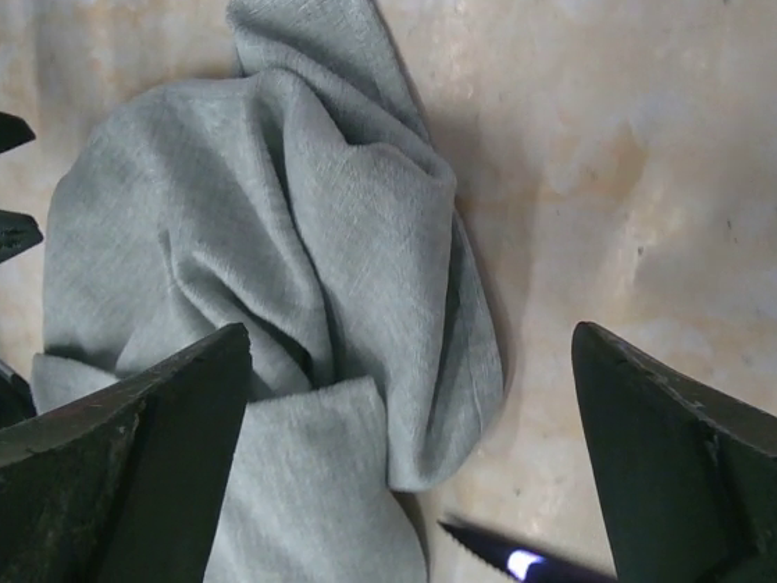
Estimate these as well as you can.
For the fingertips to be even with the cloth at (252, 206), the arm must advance 6 cm.
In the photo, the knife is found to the right of the gripper.
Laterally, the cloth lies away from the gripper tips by 5 cm left.
